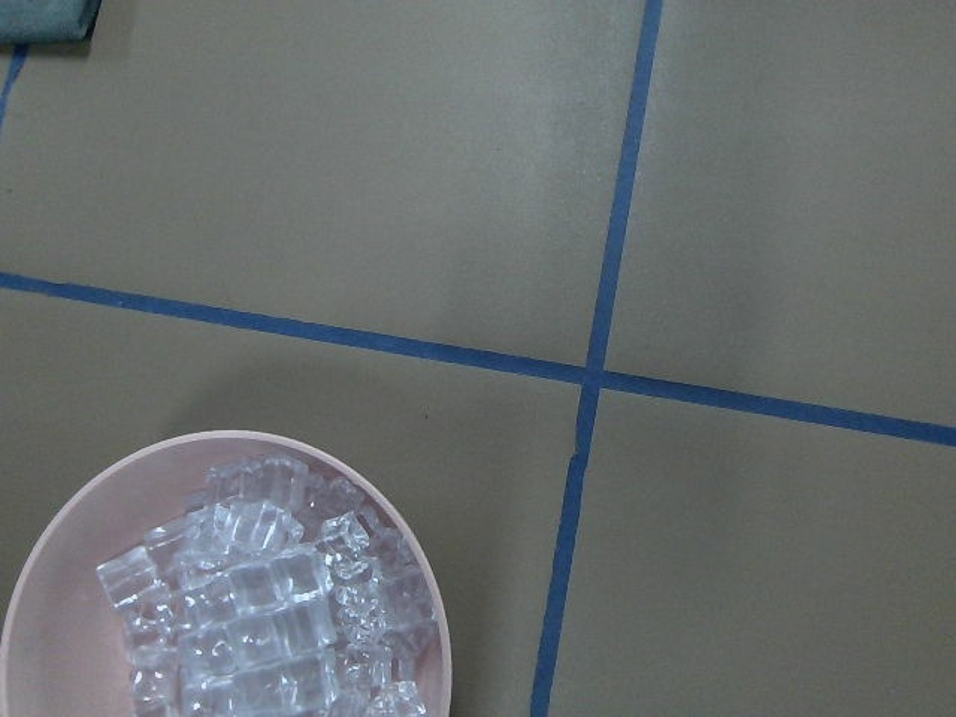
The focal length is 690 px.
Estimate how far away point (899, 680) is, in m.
0.358
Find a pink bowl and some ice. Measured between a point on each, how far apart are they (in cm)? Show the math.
Pink bowl: at (64, 668), depth ~ 33.2 cm
Ice: at (127, 574), depth ~ 35.1 cm
Difference across the image ~ 4.5 cm
Depth difference = 35.1 - 33.2 = 1.9 cm
Total distance = sqrt(difference across the image**2 + depth difference**2) = sqrt(4.5**2 + 1.9**2) = 4.9 cm
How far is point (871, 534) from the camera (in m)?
0.368
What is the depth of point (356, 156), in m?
0.423
